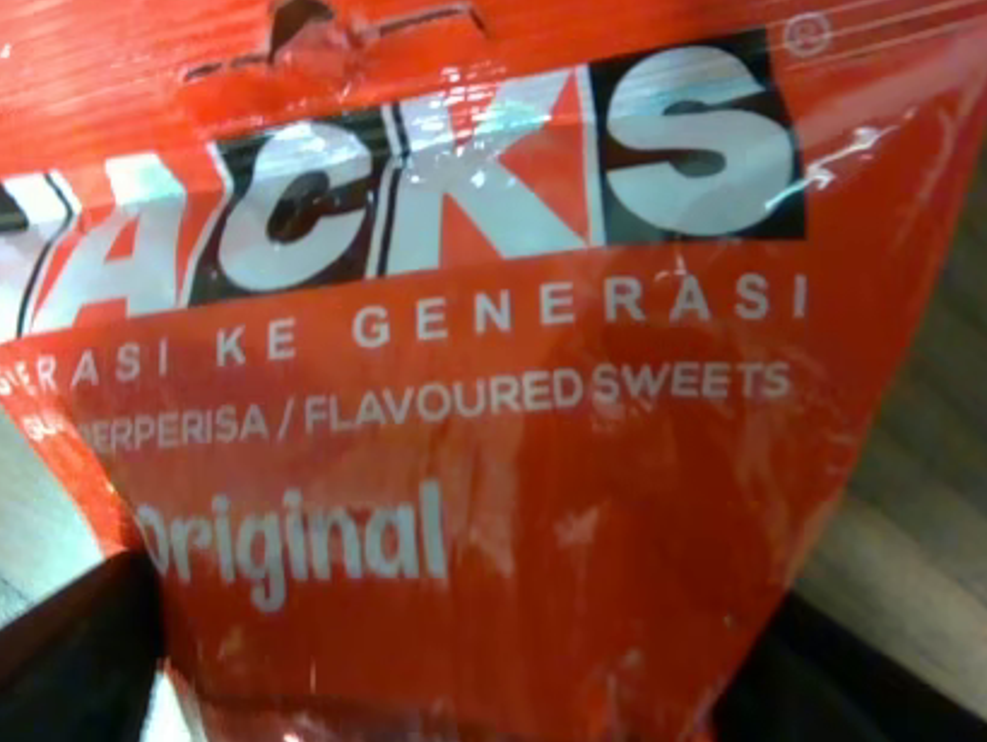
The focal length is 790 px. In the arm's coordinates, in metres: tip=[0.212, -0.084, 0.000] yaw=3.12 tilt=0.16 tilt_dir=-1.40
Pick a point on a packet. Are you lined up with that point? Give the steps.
Packet: at (410, 196)
Going straight down, the gripper lands at: (421, 532)
Offset right in the picture ≈ -0.001 m
Offset up in the picture ≈ 0.049 m
Picture right, in the arm's axes = (cos(yaw), sin(yaw)) = (cos(3.12), sin(3.12)) = (-1.000, 0.022)
Picture up, in the arm's axes = (-sin(yaw), cos(yaw)) = (-0.022, -1.000)
Move = offset right × picture right + offset up × picture up = -0.001 × (-1.000, 0.022) + 0.049 × (-0.022, -1.000) = (0.000, -0.049) m
Goal = tip + move = (0.212, -0.084) + (0.000, -0.049) = (0.212, -0.133) m
Distance to move = √(0.000² + (-0.049)²) = 0.049 m
Lined up (within 0.02 m)? 0.049 ≥ 0.02, so no
